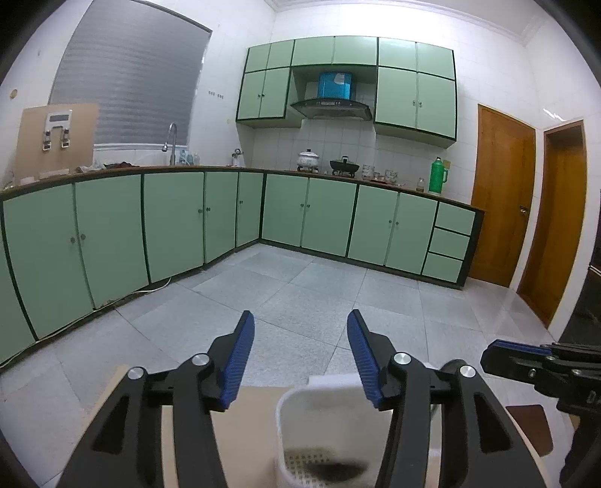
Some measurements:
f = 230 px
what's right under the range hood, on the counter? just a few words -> a dark pan on the stove
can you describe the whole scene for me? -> it's a kitchen with a long curved-looking run of cabinets, white tiled walls and a pale tiled floor. there's a sink tap by a window with a closed blind, a cooking area under a hood, and wooden doors on the right. in the foreground, dark gripper jaws are near a white container.
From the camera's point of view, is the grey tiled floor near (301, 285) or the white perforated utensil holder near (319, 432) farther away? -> the grey tiled floor
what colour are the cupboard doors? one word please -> green
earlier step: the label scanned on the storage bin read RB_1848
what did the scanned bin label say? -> the bin label read RB_1848.
